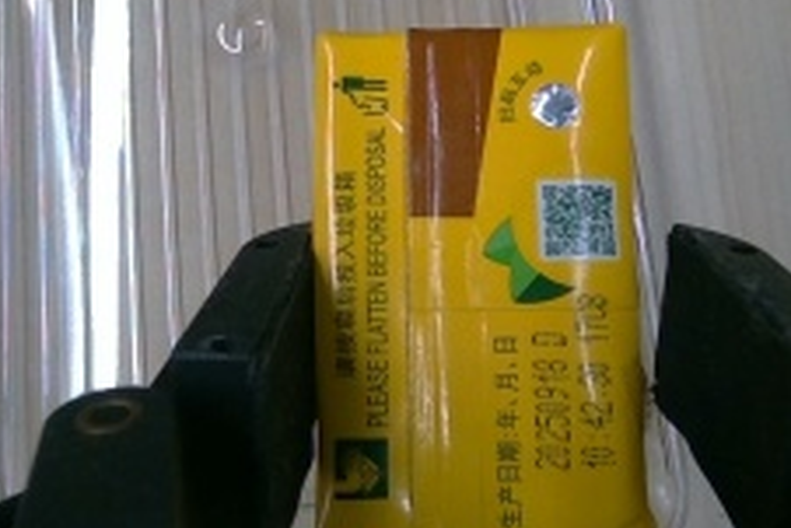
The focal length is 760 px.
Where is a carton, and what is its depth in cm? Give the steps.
Position in the image: (477, 288)
Endpoints: (317, 291), (638, 283)
Apparent span = √((638 - 317)² + (291 - 283)²) = 321 px
Actual span ≈ 3.2 cm
Depth = focal length × actual span / apparent span = 760 × 3.2 / 321 = 7.6 cm
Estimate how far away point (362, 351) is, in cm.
7.5
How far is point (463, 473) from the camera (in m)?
0.073
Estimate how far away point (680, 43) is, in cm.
21.8
